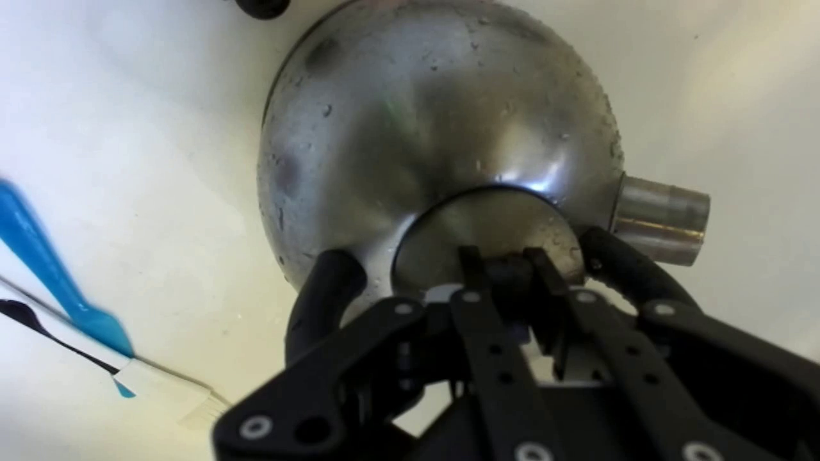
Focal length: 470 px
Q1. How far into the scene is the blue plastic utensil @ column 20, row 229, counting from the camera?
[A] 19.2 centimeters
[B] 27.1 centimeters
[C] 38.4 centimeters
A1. [B] 27.1 centimeters

